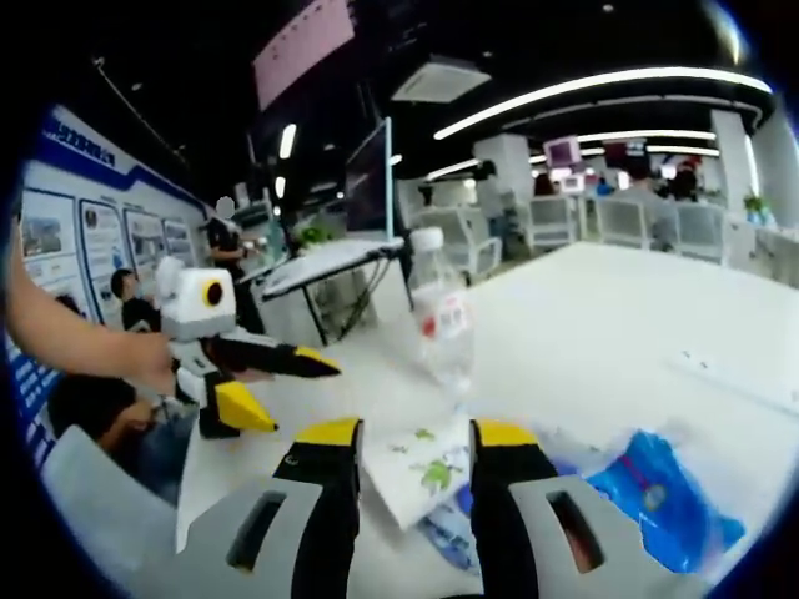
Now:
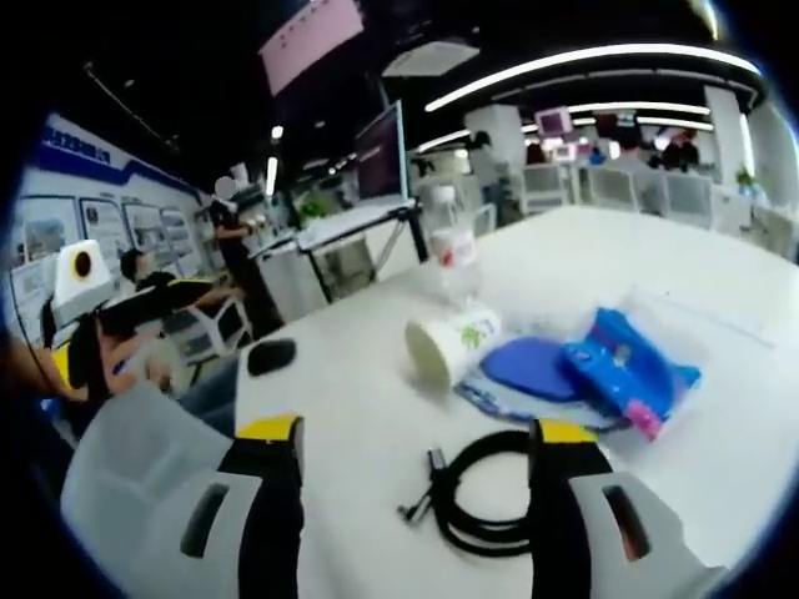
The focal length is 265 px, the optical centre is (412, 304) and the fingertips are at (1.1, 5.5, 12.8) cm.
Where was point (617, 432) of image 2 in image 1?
out of view
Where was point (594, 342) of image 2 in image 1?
[620, 475]
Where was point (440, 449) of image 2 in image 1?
out of view
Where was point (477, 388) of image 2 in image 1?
[445, 528]
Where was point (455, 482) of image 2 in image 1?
out of view
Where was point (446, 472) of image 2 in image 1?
out of view
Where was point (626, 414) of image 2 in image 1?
out of view
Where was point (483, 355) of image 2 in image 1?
[458, 488]
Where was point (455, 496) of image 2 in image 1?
out of view
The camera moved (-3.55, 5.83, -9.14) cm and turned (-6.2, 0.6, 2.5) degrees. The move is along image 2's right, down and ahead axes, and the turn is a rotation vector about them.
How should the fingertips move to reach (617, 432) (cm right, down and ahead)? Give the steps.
Same point in image 1: out of view, so can't triangulate
Depth: about 15.2 cm
Right of the camera: about 17.1 cm
Down from the camera: about 10.7 cm
Offset = (right, down, depth) - fingertips = (17.1, 10.7, 15.2) - (1.1, 5.5, 12.8) = (16.0, 5.2, 2.4) cm
Between the fingers? no
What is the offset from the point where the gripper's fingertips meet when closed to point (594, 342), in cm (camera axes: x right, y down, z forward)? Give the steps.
Same point in image 1: (620, 475)
Lens distortion: too large to triangulate
Depth: about 20.8 cm
Right of the camera: about 17.4 cm
Down from the camera: about 3.7 cm
Offset = (right, down, depth) - fingertips = (17.4, 3.7, 20.8) - (1.1, 5.5, 12.8) = (16.3, -1.8, 8.0) cm
Between the fingers? no
